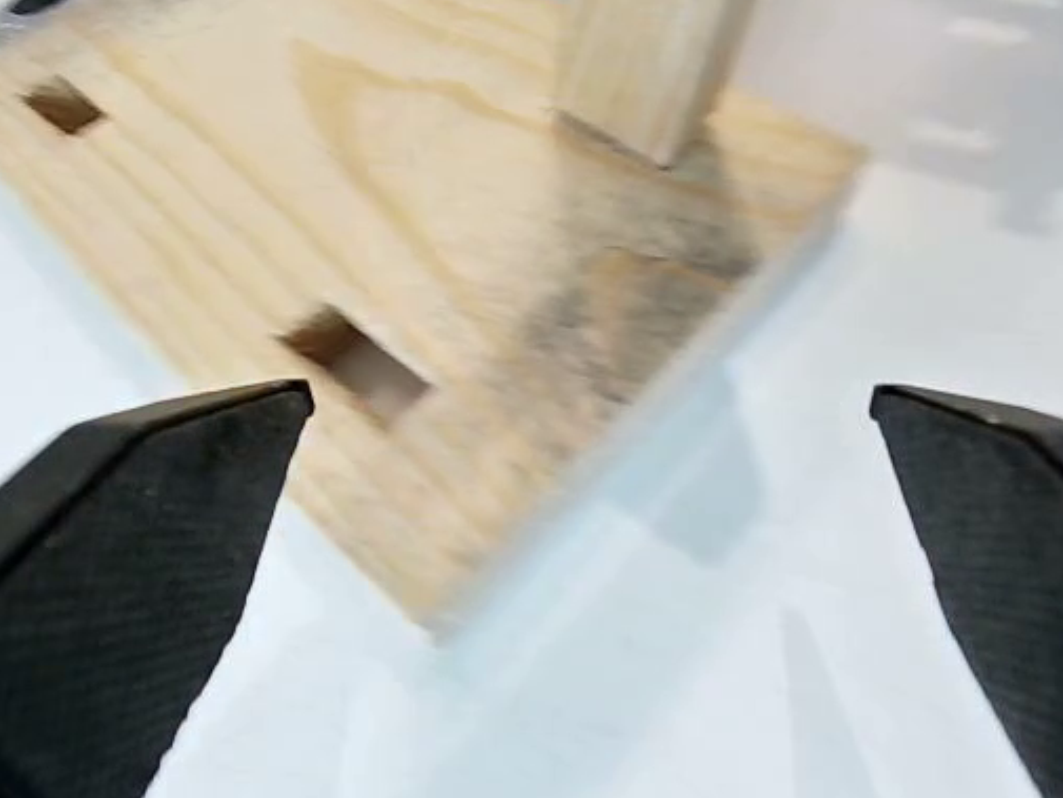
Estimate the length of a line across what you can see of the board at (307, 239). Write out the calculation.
True size: about 14.7 cm
Edges: (179, 368), (546, 2)
Size in the image = sqrt((546 - 179)^2 + (368 - 2)^2) = 518 px
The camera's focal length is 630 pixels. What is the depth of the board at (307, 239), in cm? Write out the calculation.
Depth = focal length * true size / size in the image = 630 * 14.7 / 518 = 17.9 cm
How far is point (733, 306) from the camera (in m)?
0.14
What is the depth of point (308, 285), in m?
0.15
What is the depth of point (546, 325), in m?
0.14
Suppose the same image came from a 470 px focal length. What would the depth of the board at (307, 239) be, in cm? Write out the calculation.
Depth = focal length * true size / size in the image = 470 * 14.7 / 518 = 13.3 cm
